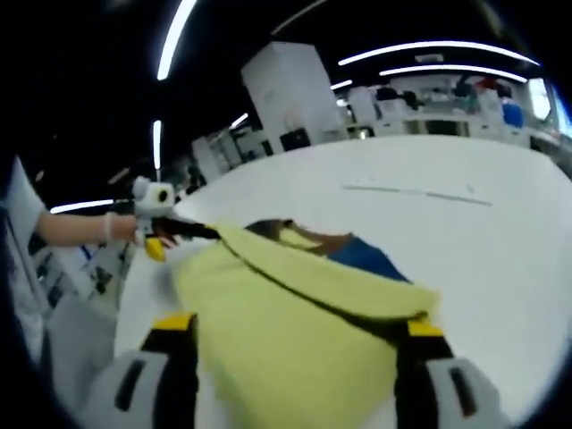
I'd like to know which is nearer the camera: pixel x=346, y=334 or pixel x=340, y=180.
Pixel x=346, y=334.
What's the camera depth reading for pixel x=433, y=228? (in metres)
0.185m.
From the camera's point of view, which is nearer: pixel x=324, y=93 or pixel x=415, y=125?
Pixel x=415, y=125.
